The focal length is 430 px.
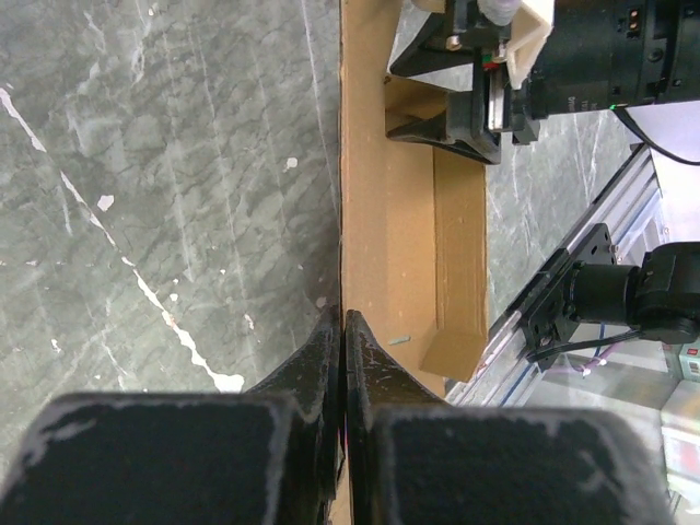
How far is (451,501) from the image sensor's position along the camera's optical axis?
30 mm

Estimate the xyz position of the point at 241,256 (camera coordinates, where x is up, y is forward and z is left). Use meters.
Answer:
(0.005, 0.260, 0.065)

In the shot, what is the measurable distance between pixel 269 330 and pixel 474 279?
0.157 m

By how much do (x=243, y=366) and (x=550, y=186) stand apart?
37.6 cm

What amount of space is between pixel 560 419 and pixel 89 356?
9.25 inches

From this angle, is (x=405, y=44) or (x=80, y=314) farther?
(x=405, y=44)

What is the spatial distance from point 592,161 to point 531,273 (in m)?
0.189

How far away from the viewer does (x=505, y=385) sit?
0.418 m

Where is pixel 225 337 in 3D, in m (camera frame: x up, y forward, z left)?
(-0.043, 0.255, 0.073)

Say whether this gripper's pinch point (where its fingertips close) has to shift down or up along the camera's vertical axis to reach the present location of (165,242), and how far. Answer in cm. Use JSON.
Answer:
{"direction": "up", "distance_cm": 3.1}

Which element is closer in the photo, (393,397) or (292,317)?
(393,397)

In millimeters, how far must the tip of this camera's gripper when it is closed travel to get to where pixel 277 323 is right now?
135

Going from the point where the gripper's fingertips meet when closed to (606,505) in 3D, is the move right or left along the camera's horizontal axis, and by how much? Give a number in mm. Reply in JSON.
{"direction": "right", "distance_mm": 17}

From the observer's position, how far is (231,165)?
25.5 cm

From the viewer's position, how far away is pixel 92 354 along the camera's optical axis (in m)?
0.215

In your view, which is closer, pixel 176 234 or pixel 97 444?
pixel 97 444

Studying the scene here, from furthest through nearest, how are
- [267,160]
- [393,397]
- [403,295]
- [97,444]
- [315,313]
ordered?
[403,295] → [315,313] → [267,160] → [393,397] → [97,444]

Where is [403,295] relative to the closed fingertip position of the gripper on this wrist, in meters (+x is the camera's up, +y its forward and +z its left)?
(-0.004, 0.177, -0.040)

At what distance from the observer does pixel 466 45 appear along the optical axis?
155 mm

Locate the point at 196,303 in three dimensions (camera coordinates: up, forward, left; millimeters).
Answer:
(-22, 244, 87)

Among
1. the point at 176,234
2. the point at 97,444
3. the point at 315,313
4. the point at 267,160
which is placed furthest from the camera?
the point at 315,313

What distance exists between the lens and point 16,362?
0.197 m

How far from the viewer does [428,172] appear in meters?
0.335

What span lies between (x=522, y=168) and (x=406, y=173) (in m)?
0.171

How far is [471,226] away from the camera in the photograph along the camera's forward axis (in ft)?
1.048

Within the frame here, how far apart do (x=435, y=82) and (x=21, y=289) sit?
0.318 meters

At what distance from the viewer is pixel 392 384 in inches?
3.38
